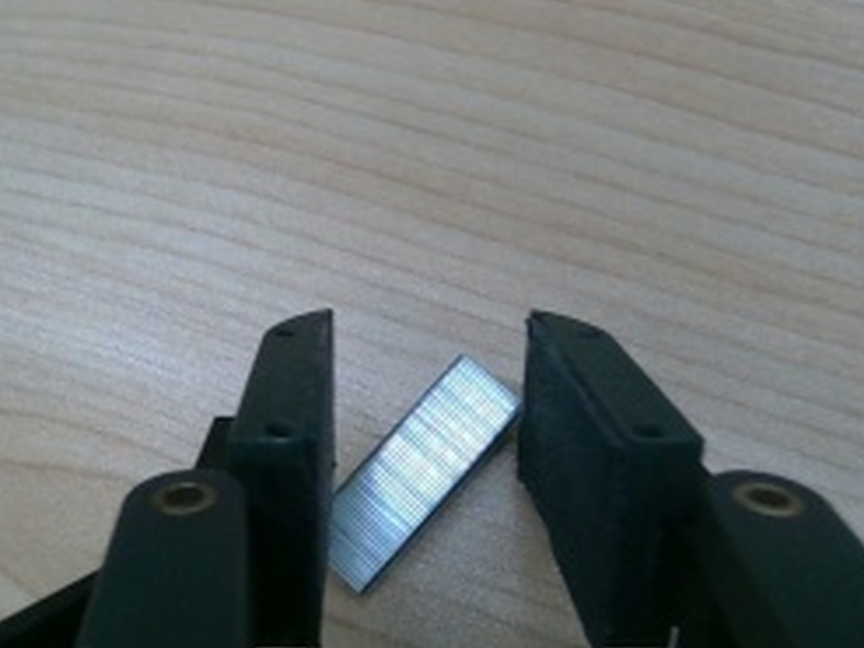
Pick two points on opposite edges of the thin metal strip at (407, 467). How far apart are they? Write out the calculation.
Physical size ≈ 1.1 cm
Endpoints: (382, 445), (442, 499)
Size in the image = √((442 - 382)² + (499 - 445)²) = 81 px
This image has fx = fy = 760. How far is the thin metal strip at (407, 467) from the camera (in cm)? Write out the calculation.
Depth = focal length × physical size / size in the image = 760 × 1.1 / 81 = 10.3 cm
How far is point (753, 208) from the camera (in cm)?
12.5
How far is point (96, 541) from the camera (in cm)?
11.6
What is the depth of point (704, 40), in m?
0.138
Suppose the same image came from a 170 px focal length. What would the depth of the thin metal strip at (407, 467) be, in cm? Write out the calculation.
Depth = focal length × physical size / size in the image = 170 × 1.1 / 81 = 2.3 cm
